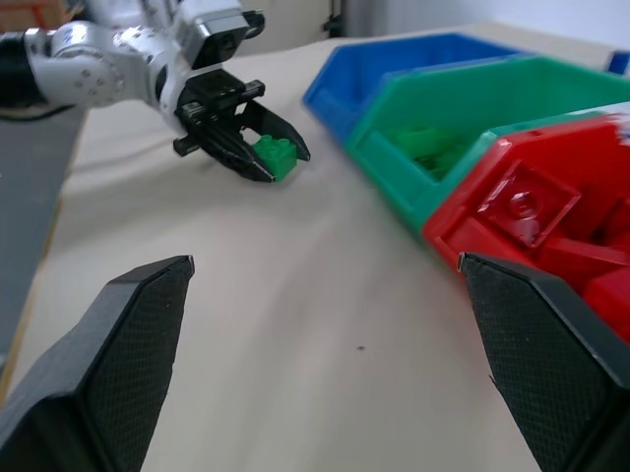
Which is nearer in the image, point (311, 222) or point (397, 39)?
point (311, 222)

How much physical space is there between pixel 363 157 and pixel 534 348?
0.23 m

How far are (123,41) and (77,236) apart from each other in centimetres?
16.9

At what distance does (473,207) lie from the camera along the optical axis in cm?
20.3

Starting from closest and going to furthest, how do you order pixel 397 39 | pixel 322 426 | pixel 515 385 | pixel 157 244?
1. pixel 515 385
2. pixel 322 426
3. pixel 157 244
4. pixel 397 39

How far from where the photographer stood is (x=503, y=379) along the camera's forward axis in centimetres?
8.2

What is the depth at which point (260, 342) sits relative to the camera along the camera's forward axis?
8.28 inches

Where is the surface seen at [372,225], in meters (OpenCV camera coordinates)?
(0.045, -0.007, 0.284)

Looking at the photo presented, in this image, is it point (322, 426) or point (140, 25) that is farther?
point (140, 25)

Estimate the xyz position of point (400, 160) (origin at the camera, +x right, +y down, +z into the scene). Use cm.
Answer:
(5.9, -4.8, 25.5)

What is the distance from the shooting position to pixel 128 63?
326 mm

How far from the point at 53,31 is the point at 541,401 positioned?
40.5 cm

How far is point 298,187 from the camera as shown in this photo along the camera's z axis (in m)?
0.33

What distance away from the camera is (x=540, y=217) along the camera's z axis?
0.605 feet

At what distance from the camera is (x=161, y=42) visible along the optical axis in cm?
32.8

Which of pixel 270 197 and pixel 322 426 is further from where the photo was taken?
pixel 270 197

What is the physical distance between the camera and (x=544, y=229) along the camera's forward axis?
18.3cm

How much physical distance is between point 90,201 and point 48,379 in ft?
1.08

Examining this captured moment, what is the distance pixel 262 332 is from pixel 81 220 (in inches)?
7.96

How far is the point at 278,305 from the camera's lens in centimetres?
23.1

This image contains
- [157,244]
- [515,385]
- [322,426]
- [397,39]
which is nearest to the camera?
[515,385]

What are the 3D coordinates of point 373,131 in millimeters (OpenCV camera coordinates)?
(48, -78, 293)

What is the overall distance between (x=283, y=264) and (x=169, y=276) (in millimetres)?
174
